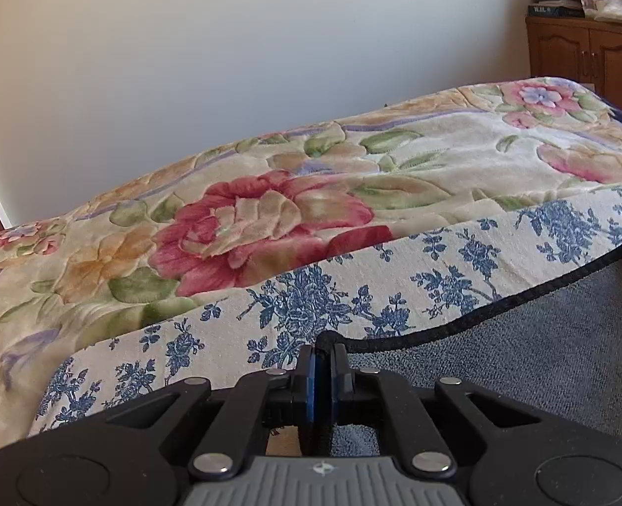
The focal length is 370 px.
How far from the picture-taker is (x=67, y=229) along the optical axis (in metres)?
0.538

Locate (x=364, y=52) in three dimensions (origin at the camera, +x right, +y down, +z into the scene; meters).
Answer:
(0.194, -0.758, 1.243)

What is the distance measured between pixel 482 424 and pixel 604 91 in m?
1.506

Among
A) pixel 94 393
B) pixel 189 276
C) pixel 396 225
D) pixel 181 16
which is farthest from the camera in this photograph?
pixel 181 16

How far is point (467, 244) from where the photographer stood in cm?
26.2

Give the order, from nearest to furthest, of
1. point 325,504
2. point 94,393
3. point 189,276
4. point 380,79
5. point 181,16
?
point 325,504 → point 94,393 → point 189,276 → point 181,16 → point 380,79

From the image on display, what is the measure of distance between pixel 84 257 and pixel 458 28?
1.506 meters

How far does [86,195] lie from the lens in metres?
1.325

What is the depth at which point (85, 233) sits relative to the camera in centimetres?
51.2

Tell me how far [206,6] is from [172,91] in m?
0.339

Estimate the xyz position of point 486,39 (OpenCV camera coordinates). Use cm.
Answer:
(72.9, -91.5, 124.3)

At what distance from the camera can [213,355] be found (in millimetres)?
229

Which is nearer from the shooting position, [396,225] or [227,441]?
[227,441]

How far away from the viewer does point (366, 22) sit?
1179mm

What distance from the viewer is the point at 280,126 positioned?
1349mm

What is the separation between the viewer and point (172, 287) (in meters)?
0.341

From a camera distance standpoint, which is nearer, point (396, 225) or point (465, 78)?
point (396, 225)

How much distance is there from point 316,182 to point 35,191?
1446 millimetres

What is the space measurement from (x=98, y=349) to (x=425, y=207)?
338 millimetres

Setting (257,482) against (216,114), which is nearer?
(257,482)

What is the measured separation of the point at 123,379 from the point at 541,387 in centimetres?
25.7

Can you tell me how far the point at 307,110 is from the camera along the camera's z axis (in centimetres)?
132.9

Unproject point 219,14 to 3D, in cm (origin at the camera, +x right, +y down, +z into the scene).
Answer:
(-33.0, -84.7, 108.7)
